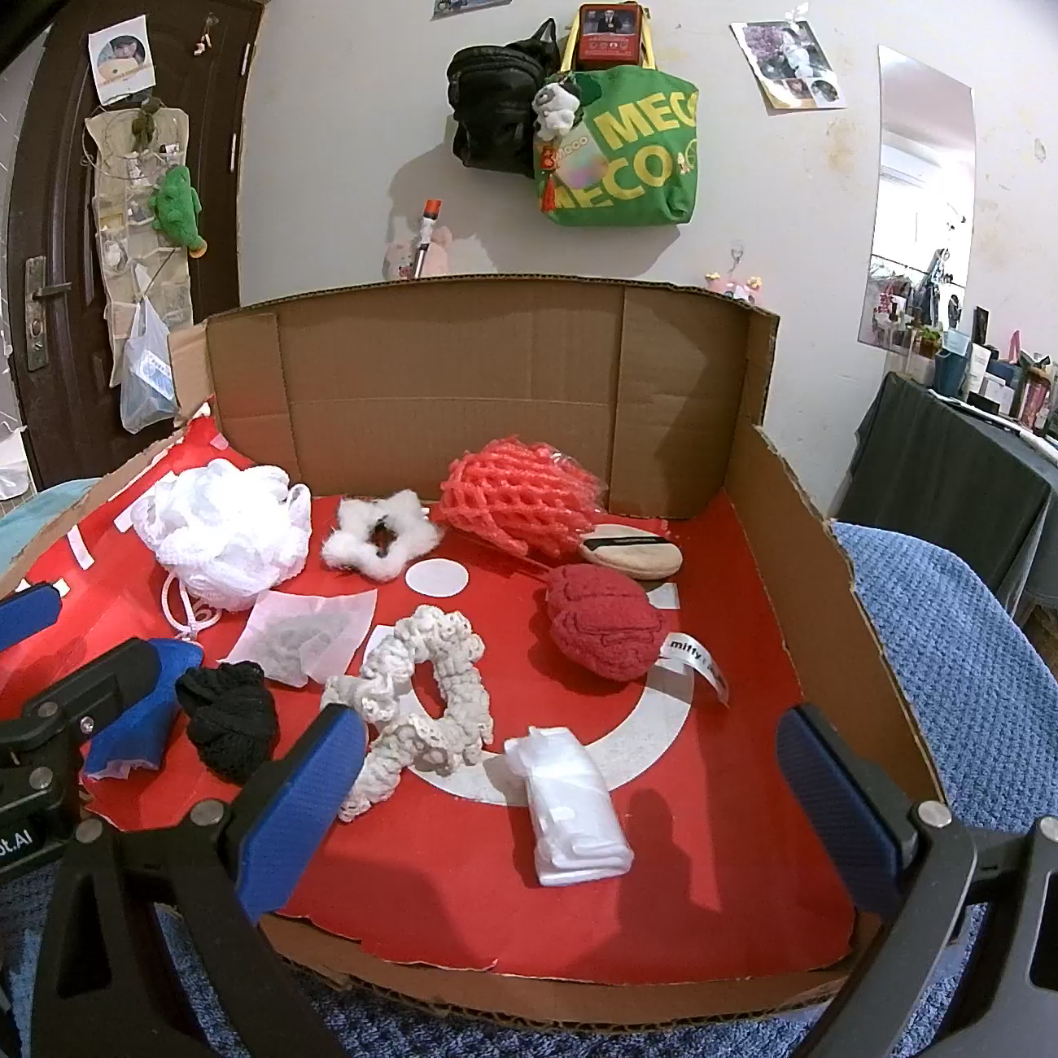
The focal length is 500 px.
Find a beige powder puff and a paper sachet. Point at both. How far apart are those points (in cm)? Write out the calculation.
Beige powder puff: at (631, 554), depth ≈ 23.4 cm
Paper sachet: at (307, 634), depth ≈ 18.4 cm
Difference in the image plane ≈ 14.1 cm
Depth difference = 23.4 − 18.4 = 5.0 cm
Distance = √(difference in the image plane² + depth difference²) = √(14.1² + 5.0²) = 15.0 cm
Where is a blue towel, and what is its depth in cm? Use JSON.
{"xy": [974, 692], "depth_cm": 18.7}
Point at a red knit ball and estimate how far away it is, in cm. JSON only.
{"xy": [605, 622], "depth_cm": 17.9}
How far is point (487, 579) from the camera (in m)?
0.247
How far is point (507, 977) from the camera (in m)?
0.096
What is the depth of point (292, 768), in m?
0.075
